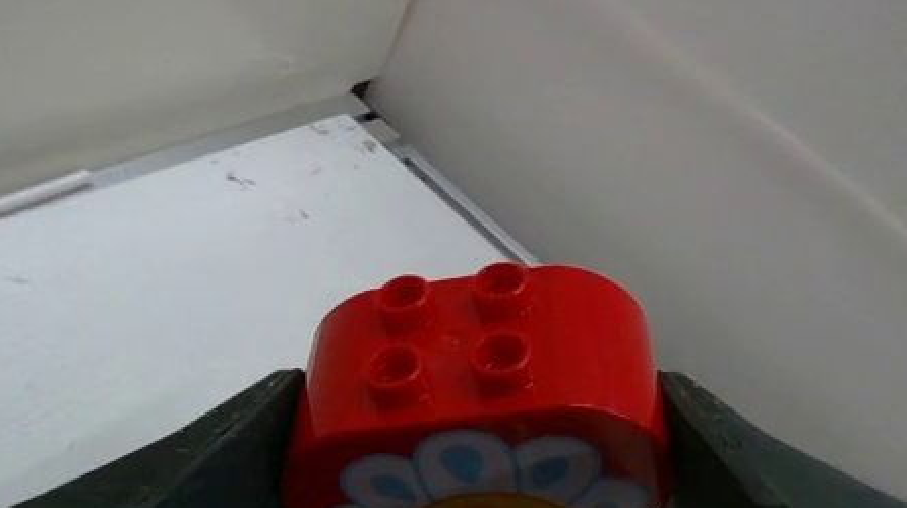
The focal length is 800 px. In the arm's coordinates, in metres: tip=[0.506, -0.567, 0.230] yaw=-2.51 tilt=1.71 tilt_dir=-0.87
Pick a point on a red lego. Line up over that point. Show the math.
Red lego: pixel (480, 417)
Where the gripper would land: (475, 388)
Gap right in the picture ≈ -0.008 m
Gap up in the picture ≈ -0.029 m
Picture right, in the arm's axes = (cos(yaw), sin(yaw)) = (cos(-2.51), sin(-2.51)) = (-0.807, -0.590)
Picture up, in the arm's axes = (-sin(yaw), cos(yaw)) = (0.590, -0.807)
Move = gap right × picture right + gap up × picture up = -0.008 × (-0.807, -0.590) + (-0.029) × (0.590, -0.807) = (-0.011, 0.028) m
New position = tip + move = (0.506, -0.567) + (-0.011, 0.028) = (0.495, -0.539) m
Distance to move = √((-0.011)² + 0.028²) = 0.030 m
Lined up before moving (within 0.02 m)? 0.030 ≥ 0.02, so no
